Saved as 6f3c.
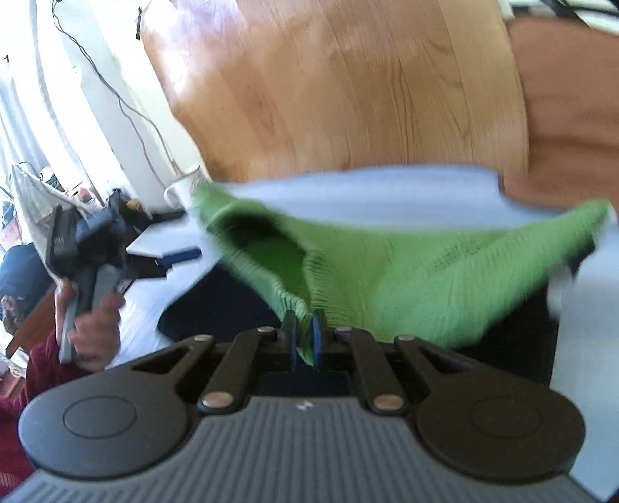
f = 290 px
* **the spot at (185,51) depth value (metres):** 0.470
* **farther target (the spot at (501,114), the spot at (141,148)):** spot at (141,148)
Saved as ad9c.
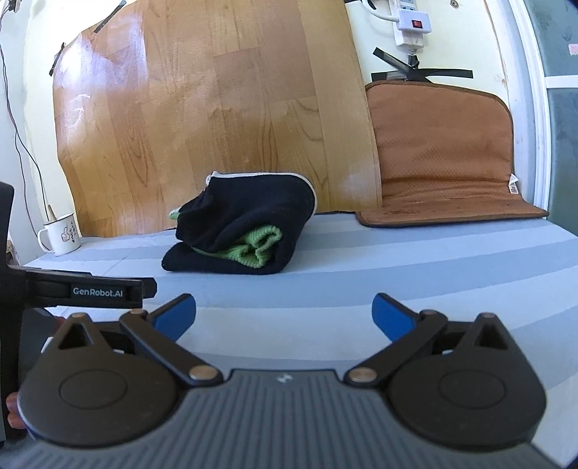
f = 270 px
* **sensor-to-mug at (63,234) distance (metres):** 0.492
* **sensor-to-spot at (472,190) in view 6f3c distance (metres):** 0.361
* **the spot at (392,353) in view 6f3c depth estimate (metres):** 0.084
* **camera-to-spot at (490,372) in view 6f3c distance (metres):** 0.062
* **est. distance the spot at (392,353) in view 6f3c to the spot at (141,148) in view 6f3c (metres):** 0.981
